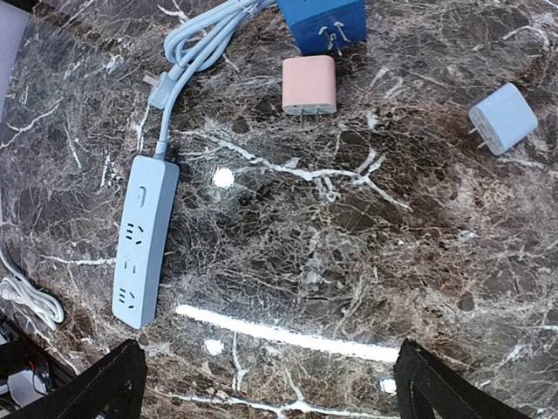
1. Suppose I flip the picture like a mirror. Where does the pink charger land relative to the grey power strip at 153,178: left or right?
left
2. Which way should the grey power strip at 153,178 slide to reach the farther side edge of the photo, left or right?
right
